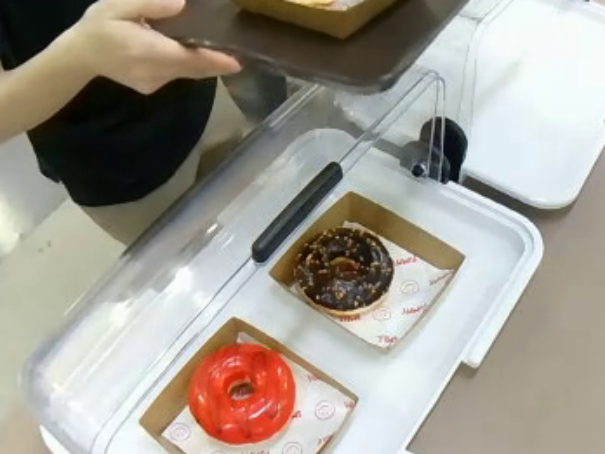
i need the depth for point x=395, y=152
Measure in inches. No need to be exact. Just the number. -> 27
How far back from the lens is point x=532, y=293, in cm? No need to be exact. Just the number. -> 59
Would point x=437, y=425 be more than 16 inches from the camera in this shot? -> yes
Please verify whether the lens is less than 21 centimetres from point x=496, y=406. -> no
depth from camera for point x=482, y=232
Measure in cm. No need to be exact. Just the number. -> 63
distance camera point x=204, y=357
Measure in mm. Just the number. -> 547
